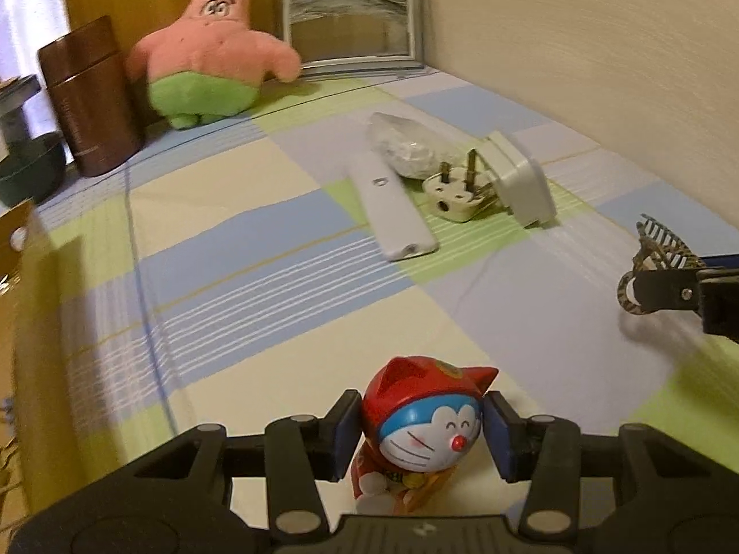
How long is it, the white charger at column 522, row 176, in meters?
About 0.078 meters.
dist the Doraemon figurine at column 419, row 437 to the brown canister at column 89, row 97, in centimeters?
About 52.7 centimeters.
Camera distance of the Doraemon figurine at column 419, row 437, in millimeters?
About 131 millimeters.
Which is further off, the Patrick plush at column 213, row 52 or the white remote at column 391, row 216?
The Patrick plush.
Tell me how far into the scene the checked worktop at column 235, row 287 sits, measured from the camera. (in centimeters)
About 27.3 centimeters.
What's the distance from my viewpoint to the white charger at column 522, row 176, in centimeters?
About 27.3 centimeters.
